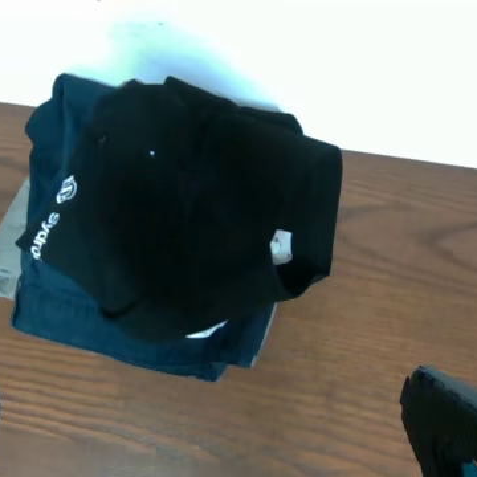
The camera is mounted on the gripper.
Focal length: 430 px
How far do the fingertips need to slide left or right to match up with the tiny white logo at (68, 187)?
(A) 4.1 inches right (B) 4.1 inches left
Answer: B
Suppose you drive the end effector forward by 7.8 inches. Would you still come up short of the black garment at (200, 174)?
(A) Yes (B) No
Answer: A
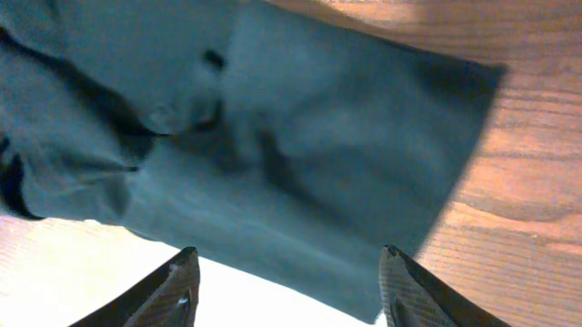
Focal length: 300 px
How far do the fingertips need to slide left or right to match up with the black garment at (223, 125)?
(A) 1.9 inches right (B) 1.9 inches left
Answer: B
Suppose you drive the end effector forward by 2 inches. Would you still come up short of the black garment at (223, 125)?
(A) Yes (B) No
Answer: A
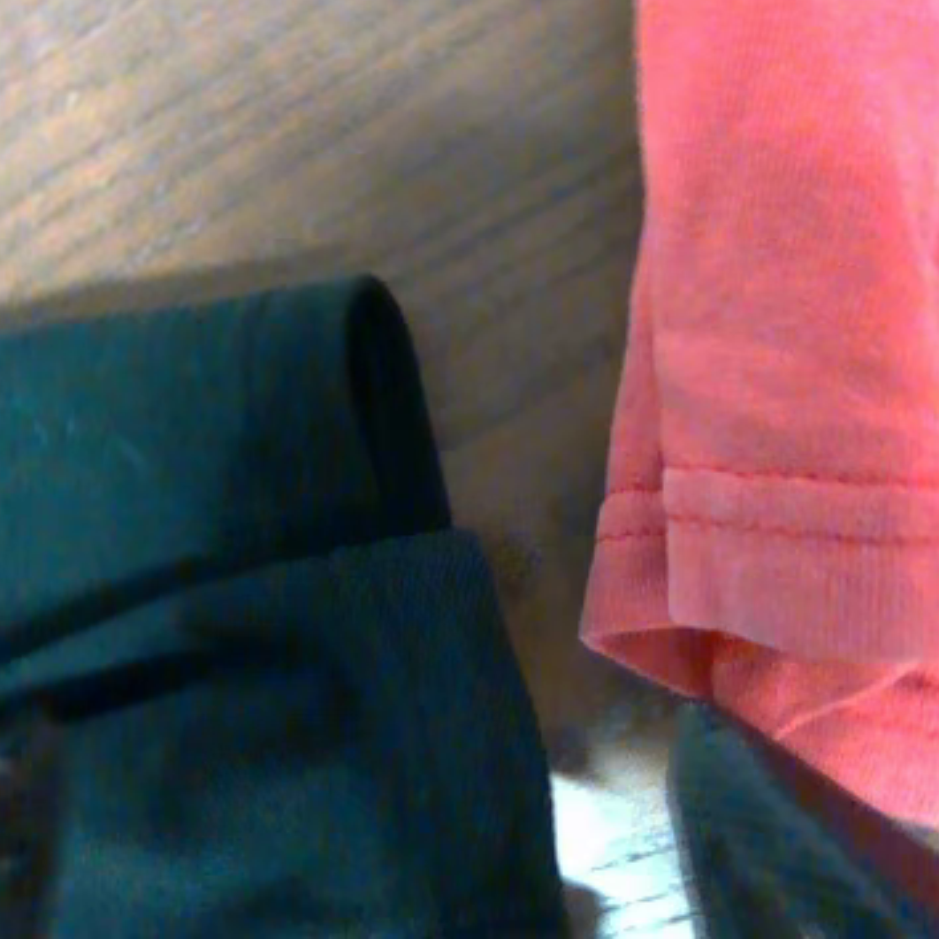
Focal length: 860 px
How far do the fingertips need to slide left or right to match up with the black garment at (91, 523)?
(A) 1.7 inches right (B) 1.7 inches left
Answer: B
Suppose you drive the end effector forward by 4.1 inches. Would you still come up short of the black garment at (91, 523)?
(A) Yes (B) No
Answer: B
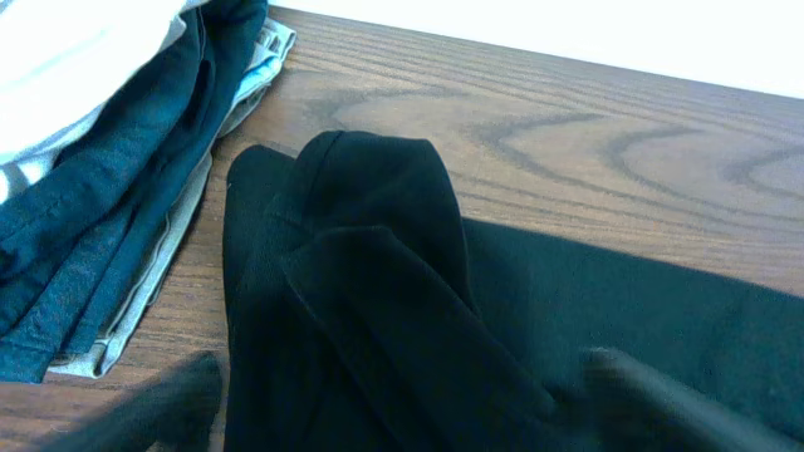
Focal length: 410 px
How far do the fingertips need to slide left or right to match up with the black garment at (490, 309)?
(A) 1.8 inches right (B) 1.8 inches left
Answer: A
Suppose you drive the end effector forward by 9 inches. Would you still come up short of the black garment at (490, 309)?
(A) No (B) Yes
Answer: A
